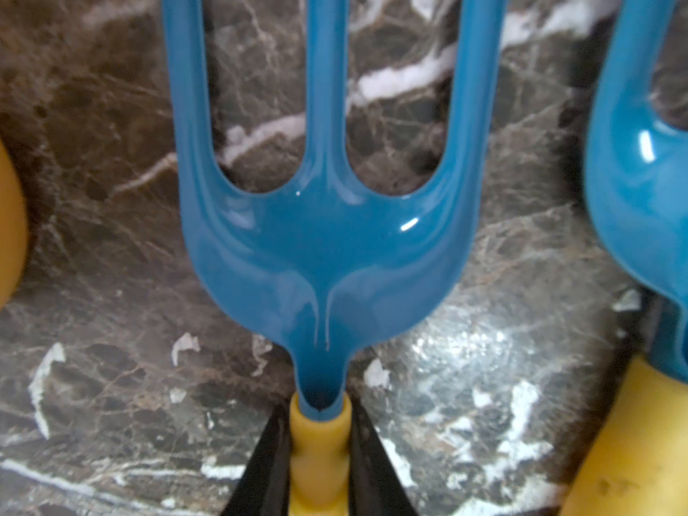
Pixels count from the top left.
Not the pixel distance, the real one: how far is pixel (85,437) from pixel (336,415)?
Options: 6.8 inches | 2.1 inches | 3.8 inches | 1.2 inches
3.8 inches
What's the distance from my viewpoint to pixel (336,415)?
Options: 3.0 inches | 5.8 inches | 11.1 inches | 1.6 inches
3.0 inches
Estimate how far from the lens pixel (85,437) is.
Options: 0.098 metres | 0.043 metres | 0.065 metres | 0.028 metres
0.098 metres
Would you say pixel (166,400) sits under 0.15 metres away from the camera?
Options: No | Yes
Yes
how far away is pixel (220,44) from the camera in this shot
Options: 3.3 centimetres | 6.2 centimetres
6.2 centimetres
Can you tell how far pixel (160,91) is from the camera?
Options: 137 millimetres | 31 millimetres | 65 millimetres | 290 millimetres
65 millimetres
